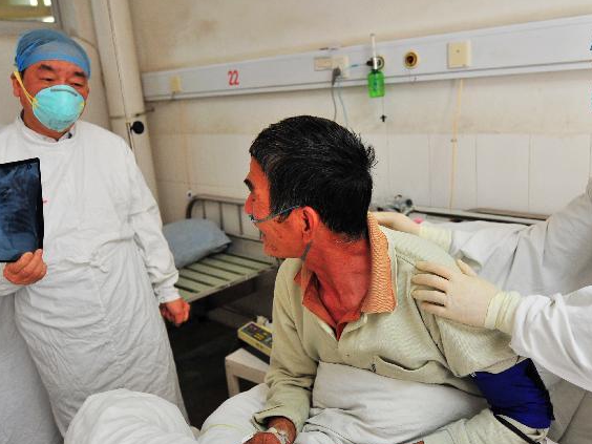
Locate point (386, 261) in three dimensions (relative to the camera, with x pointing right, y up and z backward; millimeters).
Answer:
(187, -82, -1109)

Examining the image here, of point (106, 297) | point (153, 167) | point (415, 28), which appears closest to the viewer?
point (106, 297)

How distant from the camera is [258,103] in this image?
2.88 metres

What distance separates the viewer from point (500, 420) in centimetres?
103

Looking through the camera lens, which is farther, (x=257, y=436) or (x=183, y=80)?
(x=183, y=80)

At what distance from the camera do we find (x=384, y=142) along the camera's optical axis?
2.41 metres

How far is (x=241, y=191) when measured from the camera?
10.1ft

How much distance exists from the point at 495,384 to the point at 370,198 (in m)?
0.44

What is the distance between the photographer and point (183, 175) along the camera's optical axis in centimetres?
350

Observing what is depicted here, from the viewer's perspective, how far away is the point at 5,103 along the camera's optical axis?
3131 mm

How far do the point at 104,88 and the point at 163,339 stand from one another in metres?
2.11

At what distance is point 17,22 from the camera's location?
325 cm

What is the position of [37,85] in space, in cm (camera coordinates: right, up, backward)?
(-79, 42, -170)

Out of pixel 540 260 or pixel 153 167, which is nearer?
pixel 540 260

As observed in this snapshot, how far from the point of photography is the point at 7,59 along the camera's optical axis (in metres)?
3.13

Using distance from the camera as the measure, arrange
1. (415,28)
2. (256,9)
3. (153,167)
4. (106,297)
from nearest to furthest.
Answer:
(106,297)
(415,28)
(256,9)
(153,167)

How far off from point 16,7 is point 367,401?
129 inches

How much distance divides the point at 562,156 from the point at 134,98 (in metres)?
2.42

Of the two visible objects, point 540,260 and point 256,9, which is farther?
point 256,9

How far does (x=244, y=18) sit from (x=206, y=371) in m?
1.86

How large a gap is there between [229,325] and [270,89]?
5.05 ft

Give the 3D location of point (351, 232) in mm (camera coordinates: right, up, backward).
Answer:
(113, -22, -1105)

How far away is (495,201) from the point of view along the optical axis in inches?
82.8
